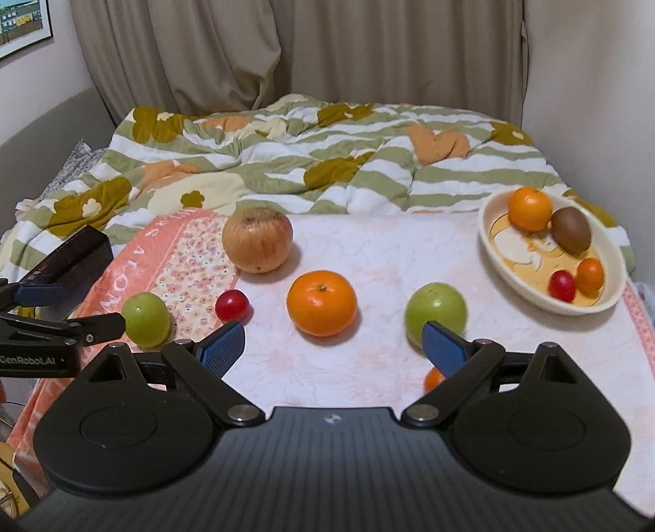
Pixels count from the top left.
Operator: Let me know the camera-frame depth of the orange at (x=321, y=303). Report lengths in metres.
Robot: Depth: 0.235m.
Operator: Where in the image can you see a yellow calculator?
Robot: I can't find the yellow calculator in this picture.
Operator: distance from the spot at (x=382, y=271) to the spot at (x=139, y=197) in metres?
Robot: Somewhere around 0.807m.
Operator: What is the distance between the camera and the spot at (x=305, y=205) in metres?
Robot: Its depth is about 0.714m.
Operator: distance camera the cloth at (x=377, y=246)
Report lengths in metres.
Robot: It's 0.329m away.
